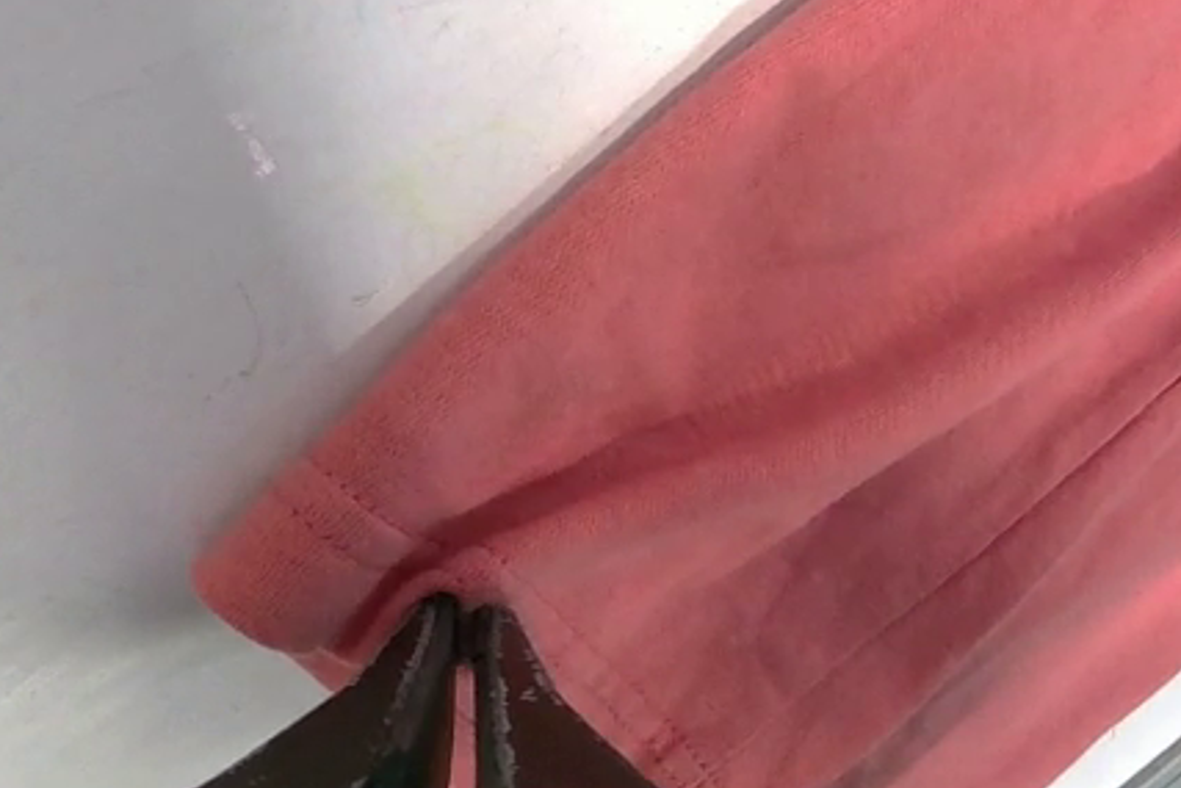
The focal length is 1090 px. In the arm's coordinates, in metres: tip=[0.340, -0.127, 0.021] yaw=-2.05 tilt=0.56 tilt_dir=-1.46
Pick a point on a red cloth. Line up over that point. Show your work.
Red cloth: at (950, 360)
Going straight down, the gripper lands at: (438, 592)
Gap right in the image ≈ 0.085 m
Gap up in the image ≈ 0.023 m
Image right, in the arm's axes = (cos(yaw), sin(yaw)) = (cos(-2.05), sin(-2.05)) = (-0.461, -0.887)
Image up, in the arm's axes = (-sin(yaw), cos(yaw)) = (0.887, -0.461)
Move = gap right × image right + gap up × image up = 0.085 × (-0.461, -0.887) + 0.023 × (0.887, -0.461) = (-0.019, -0.086) m
New position = tip + move = (0.340, -0.127) + (-0.019, -0.086) = (0.321, -0.213) m
Distance to move = √((-0.019)² + (-0.086)²) = 0.088 m
Lined up to begin with (within 0.02 m)? 0.088 ≥ 0.02, so no
